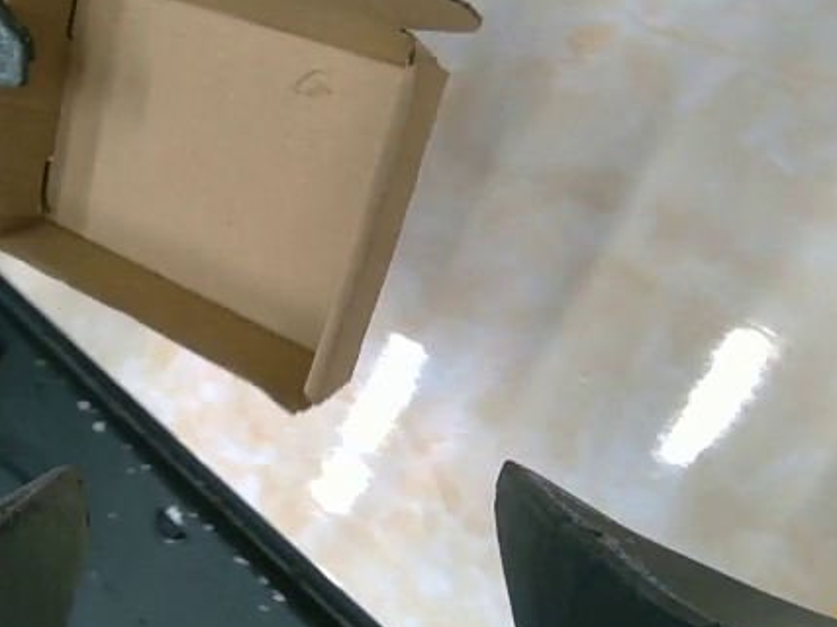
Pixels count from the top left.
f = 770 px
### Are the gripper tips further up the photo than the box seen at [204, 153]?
No.

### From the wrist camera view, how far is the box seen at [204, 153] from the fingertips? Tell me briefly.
Distance from the claw tips to the box seen at [204, 153] is estimated at 11.6 centimetres.

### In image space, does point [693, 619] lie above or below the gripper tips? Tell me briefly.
Point [693, 619] appears below the gripper tips in the photo.

